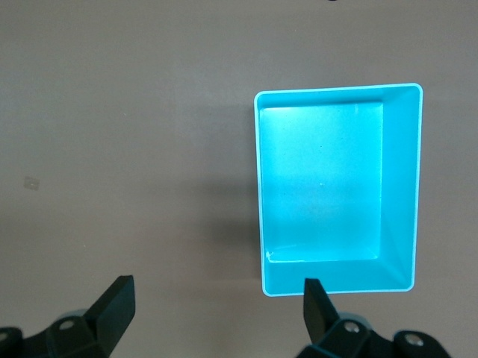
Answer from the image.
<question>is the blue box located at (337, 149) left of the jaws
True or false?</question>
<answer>false</answer>
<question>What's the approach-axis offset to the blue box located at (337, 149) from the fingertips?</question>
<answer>about 0.367m</answer>
